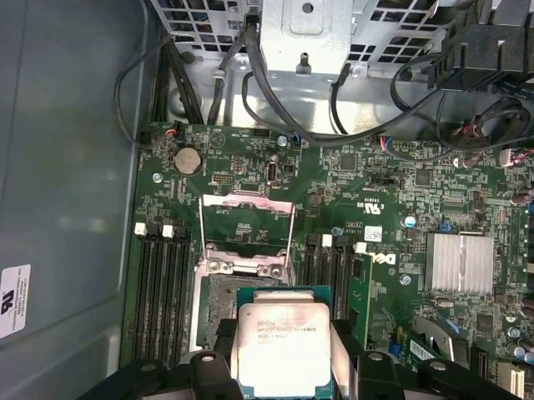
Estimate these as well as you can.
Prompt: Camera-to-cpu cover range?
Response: 24.8 cm

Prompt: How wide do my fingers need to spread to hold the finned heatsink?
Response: 4.7 cm

